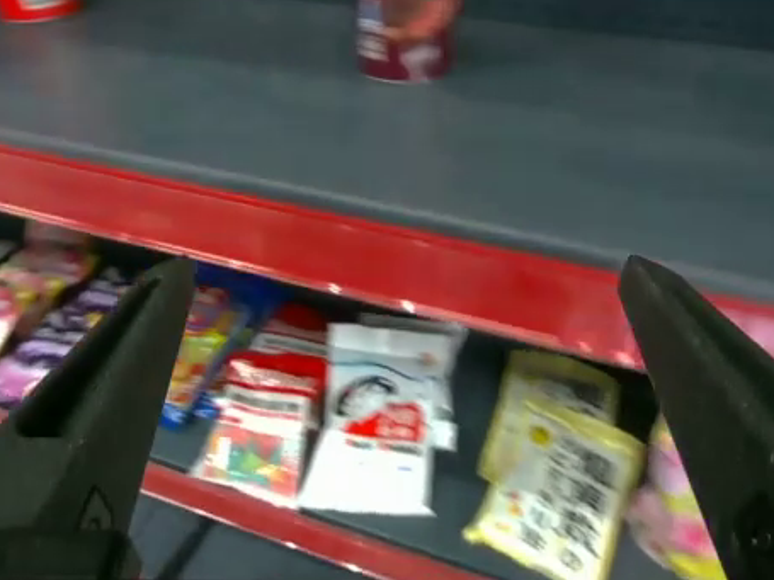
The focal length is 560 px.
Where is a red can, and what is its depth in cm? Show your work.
Location: (405, 14)
Opposite edges: (358, 35), (451, 35)
Size in the image = 451 − 358 = 93 px
Physical size ≈ 6.1 cm
Depth = focal length × physical size / size in the image = 560 × 6.1 / 93 = 36.7 cm
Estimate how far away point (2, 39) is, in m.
0.449
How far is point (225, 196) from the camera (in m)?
0.280
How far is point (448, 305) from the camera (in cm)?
25.9
